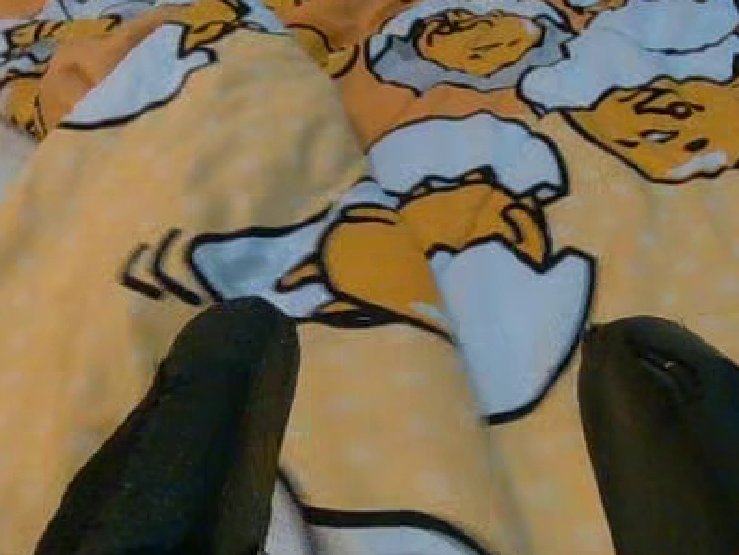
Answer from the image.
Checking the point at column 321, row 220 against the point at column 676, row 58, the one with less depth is the point at column 321, row 220.
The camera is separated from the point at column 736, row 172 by 0.453 m.
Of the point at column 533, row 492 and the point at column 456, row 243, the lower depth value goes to the point at column 533, row 492.
